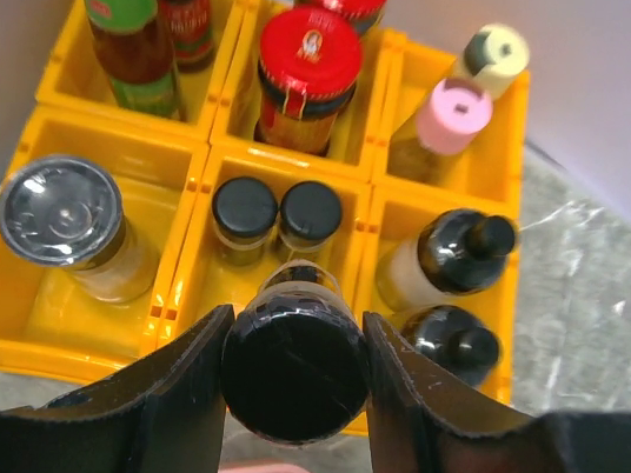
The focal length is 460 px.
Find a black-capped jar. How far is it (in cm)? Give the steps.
Pixel: (244, 204)
Opposite edges: (214, 221), (274, 221)
Size in the image = 274 - 214 = 60 px
Real size ≈ 3.7 cm
Depth = focal length * real size / size in the image = 460 * 3.7 / 60 = 28.4 cm
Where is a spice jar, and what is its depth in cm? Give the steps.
Pixel: (60, 218)
Opposite edges: (60, 267), (110, 177)
Size in the image = sqrt((110 - 60)^2 + (267 - 177)^2) = 103 px
Real size ≈ 5.5 cm
Depth = focal length * real size / size in the image = 460 * 5.5 / 103 = 24.6 cm
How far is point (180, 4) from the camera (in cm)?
34.1
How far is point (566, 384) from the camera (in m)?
0.415
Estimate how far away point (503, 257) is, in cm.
28.2
